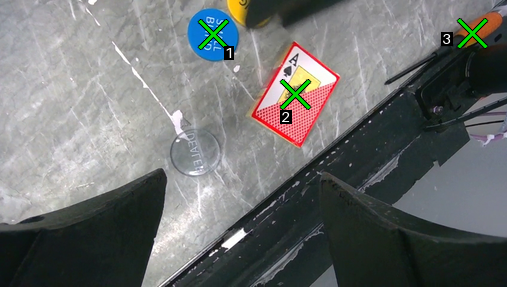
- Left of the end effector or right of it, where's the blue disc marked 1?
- left
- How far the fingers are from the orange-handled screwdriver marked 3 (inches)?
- 15.0 inches
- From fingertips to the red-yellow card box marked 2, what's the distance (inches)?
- 5.8 inches
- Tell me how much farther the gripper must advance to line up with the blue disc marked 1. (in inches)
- 6.5 inches
